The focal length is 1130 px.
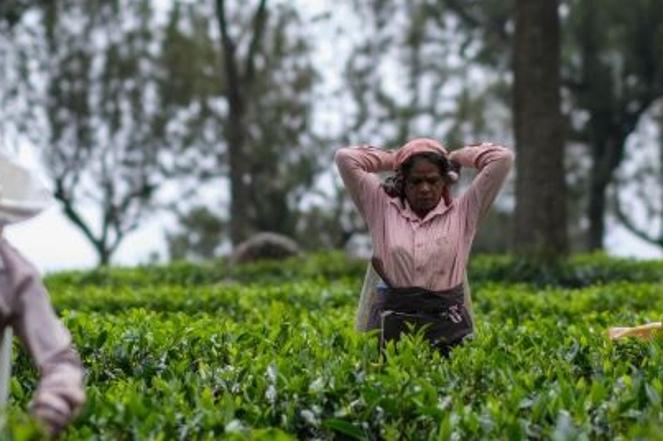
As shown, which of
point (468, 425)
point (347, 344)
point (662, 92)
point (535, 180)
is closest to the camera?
point (468, 425)

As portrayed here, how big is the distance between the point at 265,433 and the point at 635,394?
1.70 meters

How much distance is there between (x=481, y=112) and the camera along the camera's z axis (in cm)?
3767

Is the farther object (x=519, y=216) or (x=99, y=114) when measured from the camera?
(x=99, y=114)

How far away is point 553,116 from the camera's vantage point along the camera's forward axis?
14.2 meters

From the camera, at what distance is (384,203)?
6.24 m

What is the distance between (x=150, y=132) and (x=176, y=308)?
26.8 m

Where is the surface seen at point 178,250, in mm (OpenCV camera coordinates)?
(-5867, 1177, 43324)

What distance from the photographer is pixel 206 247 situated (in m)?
40.5

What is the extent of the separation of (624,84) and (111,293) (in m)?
20.2

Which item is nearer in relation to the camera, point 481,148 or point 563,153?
point 481,148

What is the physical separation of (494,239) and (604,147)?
12.7 meters

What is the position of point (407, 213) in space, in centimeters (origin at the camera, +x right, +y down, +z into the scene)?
(42, -4, 622)

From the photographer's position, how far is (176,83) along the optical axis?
35500 mm

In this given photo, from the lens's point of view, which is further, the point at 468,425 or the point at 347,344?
the point at 347,344

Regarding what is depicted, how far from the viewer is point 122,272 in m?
17.0

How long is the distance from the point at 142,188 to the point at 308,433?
3204cm

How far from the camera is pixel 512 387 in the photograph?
4863mm

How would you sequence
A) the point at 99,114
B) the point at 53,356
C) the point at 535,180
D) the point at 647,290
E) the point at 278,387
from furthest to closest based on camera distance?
1. the point at 99,114
2. the point at 535,180
3. the point at 647,290
4. the point at 278,387
5. the point at 53,356

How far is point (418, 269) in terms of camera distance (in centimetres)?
618

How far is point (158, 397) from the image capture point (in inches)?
196

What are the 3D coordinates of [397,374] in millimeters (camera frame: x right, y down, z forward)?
(292, 684, 4998)

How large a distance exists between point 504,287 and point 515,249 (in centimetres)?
285
